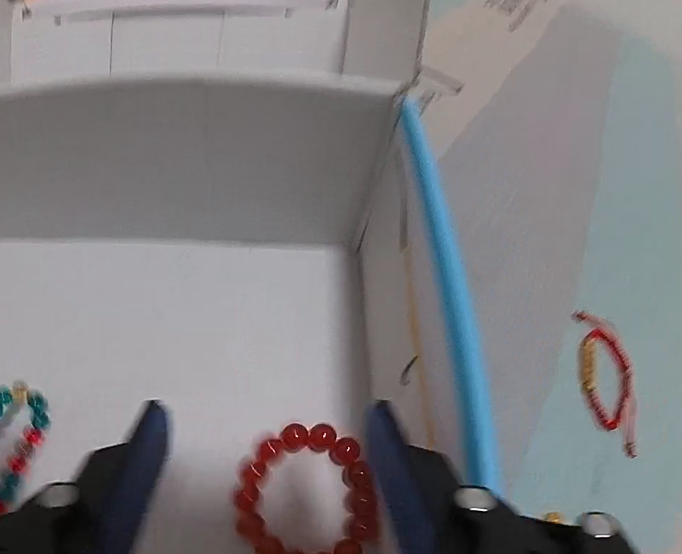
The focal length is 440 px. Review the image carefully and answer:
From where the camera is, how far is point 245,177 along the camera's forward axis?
22.6 cm

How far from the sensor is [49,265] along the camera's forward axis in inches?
9.36

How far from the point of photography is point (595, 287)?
312 millimetres

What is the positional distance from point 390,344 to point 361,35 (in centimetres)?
24.7

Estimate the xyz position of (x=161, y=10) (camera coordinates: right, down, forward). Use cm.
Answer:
(-15.7, -25.6, 33.7)

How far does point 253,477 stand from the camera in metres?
0.191

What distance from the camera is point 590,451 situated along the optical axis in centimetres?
22.8

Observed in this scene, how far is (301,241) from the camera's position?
0.273m

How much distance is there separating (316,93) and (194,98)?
0.055m

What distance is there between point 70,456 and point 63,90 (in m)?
0.184

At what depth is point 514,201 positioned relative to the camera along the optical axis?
352 mm

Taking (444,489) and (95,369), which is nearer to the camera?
(444,489)

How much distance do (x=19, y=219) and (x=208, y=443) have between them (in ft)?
0.619

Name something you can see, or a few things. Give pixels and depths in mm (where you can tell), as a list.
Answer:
- red bead bracelet [306,499]
- open white cardboard box [132,151]: 203 mm
- red cord bracelet [606,370]

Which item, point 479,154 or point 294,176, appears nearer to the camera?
point 294,176

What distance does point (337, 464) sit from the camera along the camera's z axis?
20.4 centimetres

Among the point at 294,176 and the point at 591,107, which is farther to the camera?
the point at 591,107

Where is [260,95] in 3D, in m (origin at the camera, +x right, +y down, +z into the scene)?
(-0.034, -0.083, 0.186)
